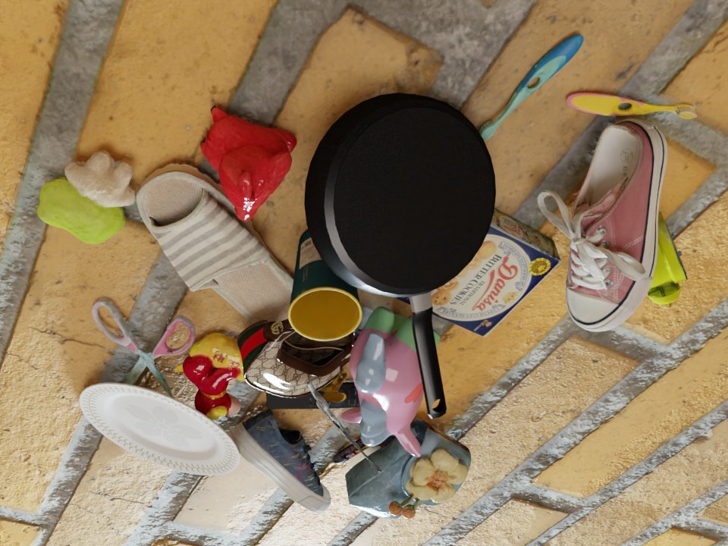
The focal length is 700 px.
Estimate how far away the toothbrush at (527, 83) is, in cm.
68.8
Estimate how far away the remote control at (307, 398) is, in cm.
98.6
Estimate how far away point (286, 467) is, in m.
1.021
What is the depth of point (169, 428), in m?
0.985
